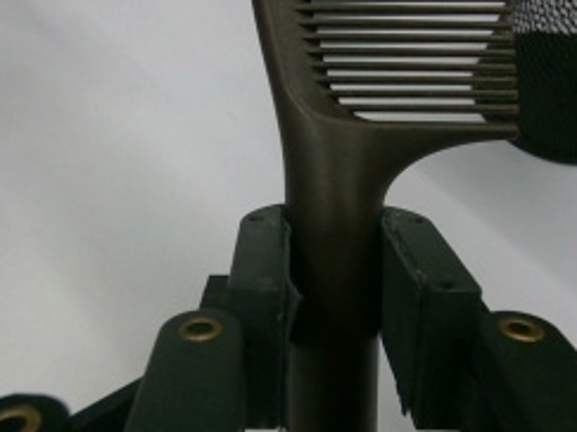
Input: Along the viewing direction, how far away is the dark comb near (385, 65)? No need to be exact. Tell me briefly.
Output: I'd estimate 0.08 metres.
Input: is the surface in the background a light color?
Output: Yes, the background surface is a pale grey-white.
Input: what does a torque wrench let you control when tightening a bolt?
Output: How much torque is applied
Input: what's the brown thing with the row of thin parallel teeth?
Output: It's a comb with a thick handle.
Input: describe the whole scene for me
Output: A dark brown comb has its handle between the two black jaws of a gripper, with its teeth toward the top of the view. Behind it is a plain pale surface, and a dark object with a mesh-like texture is partly visible at the upper right.
